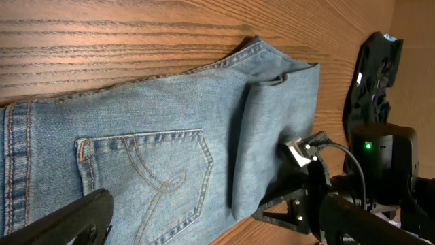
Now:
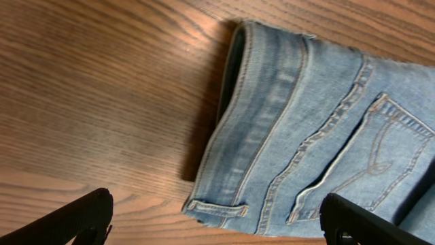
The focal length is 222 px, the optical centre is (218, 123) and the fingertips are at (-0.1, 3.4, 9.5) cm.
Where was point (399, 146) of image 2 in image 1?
[174, 156]
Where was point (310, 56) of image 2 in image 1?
out of view
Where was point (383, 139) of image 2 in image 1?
[146, 163]
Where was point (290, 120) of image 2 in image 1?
out of view
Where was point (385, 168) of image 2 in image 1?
[183, 177]
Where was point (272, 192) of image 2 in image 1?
out of view
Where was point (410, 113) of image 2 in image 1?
[147, 132]
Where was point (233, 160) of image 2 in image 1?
out of view
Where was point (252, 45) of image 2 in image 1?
out of view
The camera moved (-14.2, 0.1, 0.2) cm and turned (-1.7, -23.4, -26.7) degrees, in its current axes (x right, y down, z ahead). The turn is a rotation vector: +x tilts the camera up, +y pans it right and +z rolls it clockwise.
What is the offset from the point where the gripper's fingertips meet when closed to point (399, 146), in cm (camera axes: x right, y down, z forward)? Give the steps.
In image 1: (174, 156)
Lens distortion: small
Without the rotation = (174, 156) rotated by (1.7, 23.4, 26.7) degrees = (254, 147)
Shift in x = 254 - 399 = -145 px
Pixels from centre = 254 - 218 = 36 px
Depth = (focal length * move right - pixels from centre * move ahead) / shift = (222 * (-14.2) - 36 * 0.2) / (-145) = (-3152.4 - 7.2) / (-145) = -3159.6 / (-145) = 21.8 cm
Right of the camera: about 18.1 cm
Down from the camera: about 2.3 cm
Offset = (right, down, depth) - fingertips = (18.1, 2.3, 21.8) - (-0.1, 3.4, 9.5) = (18.2, -1.1, 12.3) cm
Would the fingertips close on that exact spot? no
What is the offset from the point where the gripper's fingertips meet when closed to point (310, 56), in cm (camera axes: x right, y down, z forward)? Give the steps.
In image 1: out of view, so can't triangulate
Estimated depth: about 13.0 cm
Right of the camera = (x - centre x) * depth / focal length = (310 - 218) * 13.0 / 222 = 5.4 cm
Down from the camera = (y - centre y) * depth / focal length = (56 - 123) * 13.0 / 222 = -3.9 cm
Offset = (right, down, depth) - fingertips = (5.4, -3.9, 13.0) - (-0.1, 3.4, 9.5) = (5.5, -7.3, 3.5) cm
Would the fingertips close on that exact spot? no
